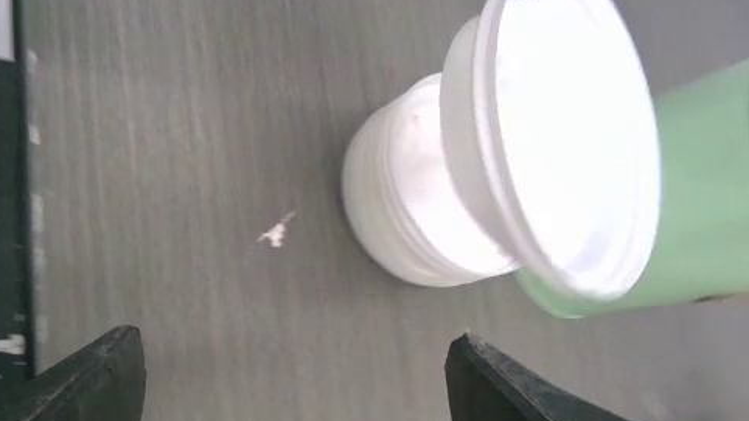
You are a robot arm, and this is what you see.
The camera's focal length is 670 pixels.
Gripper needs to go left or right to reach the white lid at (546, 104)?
right
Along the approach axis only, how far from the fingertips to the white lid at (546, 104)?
6.6 cm
